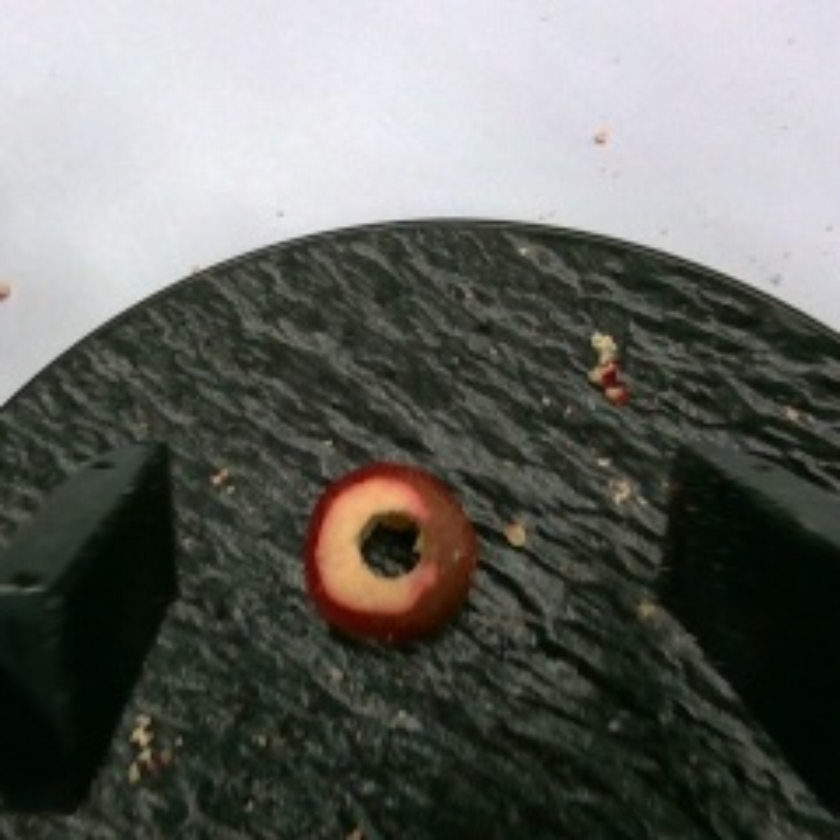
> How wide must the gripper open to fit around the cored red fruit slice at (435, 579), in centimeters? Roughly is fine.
~3 cm
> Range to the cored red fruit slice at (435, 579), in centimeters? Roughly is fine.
~12 cm
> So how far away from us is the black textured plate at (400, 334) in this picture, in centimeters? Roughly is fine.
~14 cm
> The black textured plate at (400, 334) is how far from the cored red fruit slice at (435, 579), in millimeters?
~48 mm
